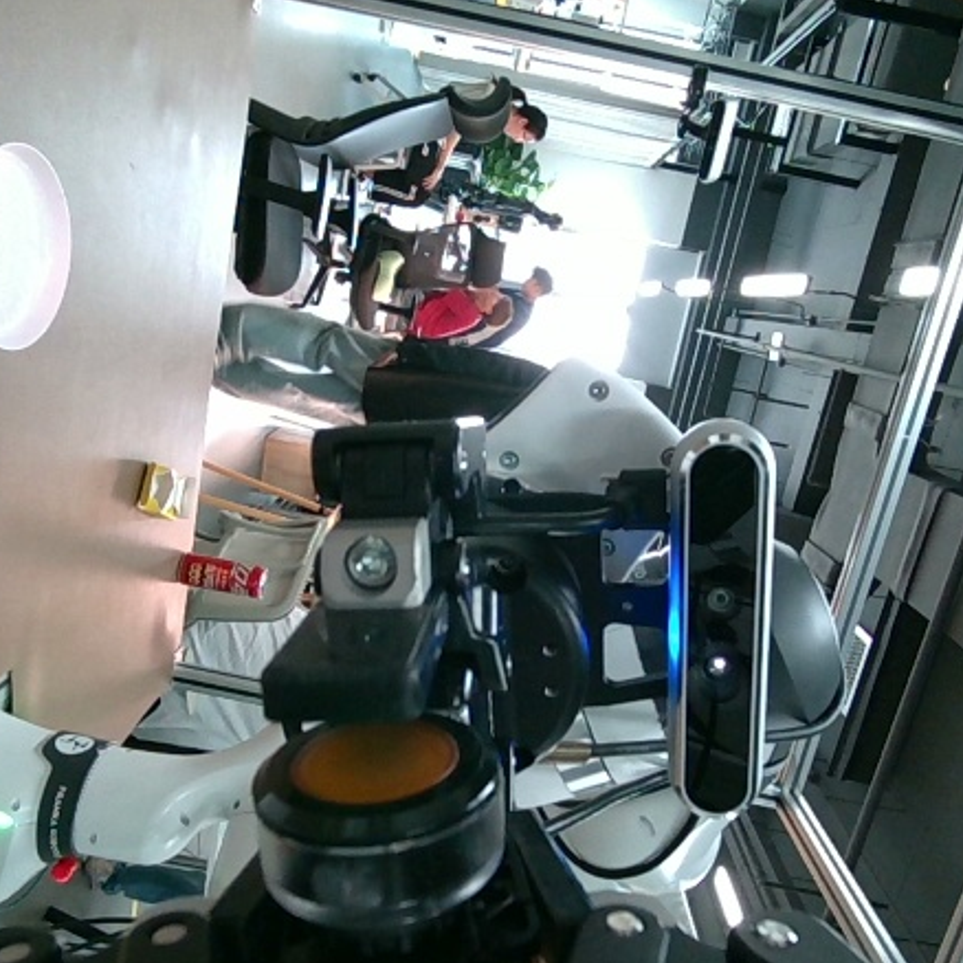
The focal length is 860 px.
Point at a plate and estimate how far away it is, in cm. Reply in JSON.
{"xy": [7, 240], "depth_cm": 77.1}
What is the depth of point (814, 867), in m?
1.363
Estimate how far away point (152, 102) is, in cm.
103.5
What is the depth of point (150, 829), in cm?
85.4
